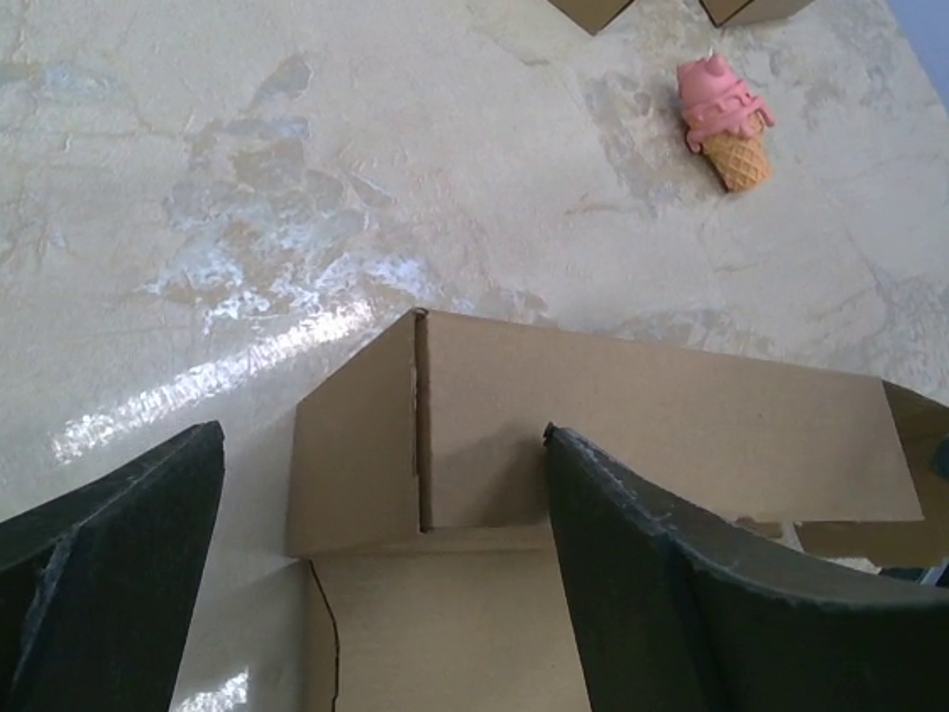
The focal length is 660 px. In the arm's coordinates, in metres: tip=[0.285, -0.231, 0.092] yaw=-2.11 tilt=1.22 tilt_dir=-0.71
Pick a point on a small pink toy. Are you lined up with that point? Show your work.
Small pink toy: at (724, 115)
Spot straight below the gripper: (382, 440)
Error right in the picture ≈ 0.205 m
Error up in the picture ≈ 0.188 m
Picture right, in the arm's axes = (cos(yaw), sin(yaw)) = (cos(-2.11), sin(-2.11)) = (-0.513, -0.858)
Picture up, in the arm's axes = (-sin(yaw), cos(yaw)) = (0.858, -0.513)
Move = error right · picture right + error up · picture up = 0.205 · (-0.513, -0.858) + 0.188 · (0.858, -0.513) = (0.056, -0.272) m
Target = tip + move = (0.285, -0.231) + (0.056, -0.272) = (0.341, -0.503) m
Distance to move = √(0.056² + (-0.272)²) = 0.278 m
Lined up (within 0.02 m)? 0.278 ≥ 0.02, so no
